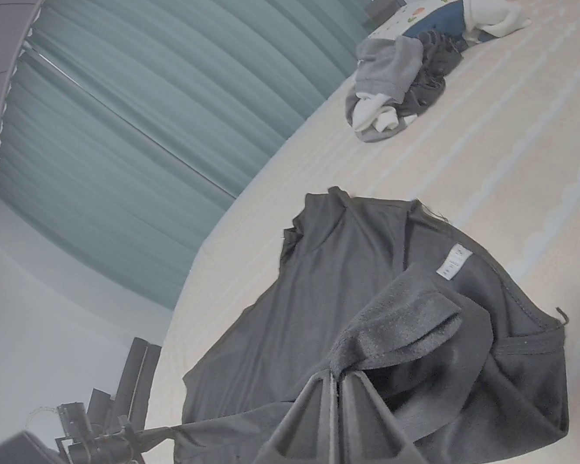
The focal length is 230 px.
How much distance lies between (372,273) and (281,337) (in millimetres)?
151

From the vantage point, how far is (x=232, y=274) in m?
0.62

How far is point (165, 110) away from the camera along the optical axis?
143.4cm

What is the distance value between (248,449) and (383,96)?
0.53m

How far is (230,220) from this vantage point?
117.6 cm

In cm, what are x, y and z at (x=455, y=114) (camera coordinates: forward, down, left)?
(26.0, -18.2, -23.4)

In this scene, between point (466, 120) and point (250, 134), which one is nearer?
point (466, 120)

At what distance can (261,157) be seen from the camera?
166.3cm

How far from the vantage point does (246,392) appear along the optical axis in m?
0.28

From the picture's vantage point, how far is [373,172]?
34.1 centimetres

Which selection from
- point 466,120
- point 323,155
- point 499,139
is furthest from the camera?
point 323,155

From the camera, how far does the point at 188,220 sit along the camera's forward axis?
1917 mm

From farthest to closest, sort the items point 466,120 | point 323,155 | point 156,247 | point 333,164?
point 156,247 > point 323,155 > point 333,164 > point 466,120

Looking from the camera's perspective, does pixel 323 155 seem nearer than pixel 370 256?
No

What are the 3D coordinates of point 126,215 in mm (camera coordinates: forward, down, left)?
(1844, -172, 1465)

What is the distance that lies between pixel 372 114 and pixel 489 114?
193 mm

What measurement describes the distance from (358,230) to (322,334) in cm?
13.5

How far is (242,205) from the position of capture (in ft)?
3.75

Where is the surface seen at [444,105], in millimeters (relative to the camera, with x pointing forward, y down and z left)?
(292, -215, -241)

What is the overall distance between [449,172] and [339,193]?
157 mm

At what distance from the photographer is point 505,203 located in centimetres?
14.3

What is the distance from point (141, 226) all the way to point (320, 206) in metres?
2.08
